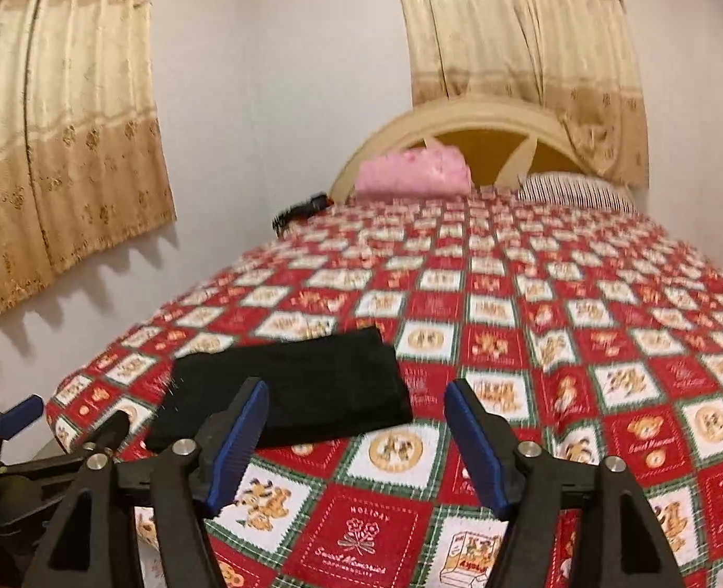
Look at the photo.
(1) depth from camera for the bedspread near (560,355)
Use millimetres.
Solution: That's 367 millimetres.
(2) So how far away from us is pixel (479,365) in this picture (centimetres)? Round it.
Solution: Close to 38 centimetres.
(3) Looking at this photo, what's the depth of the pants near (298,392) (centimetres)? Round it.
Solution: The camera is 33 centimetres from the pants near (298,392).
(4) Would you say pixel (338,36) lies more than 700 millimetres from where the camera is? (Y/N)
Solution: Y.
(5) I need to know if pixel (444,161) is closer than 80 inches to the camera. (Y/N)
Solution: Y.
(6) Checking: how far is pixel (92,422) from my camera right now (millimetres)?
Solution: The camera is 315 millimetres from pixel (92,422).
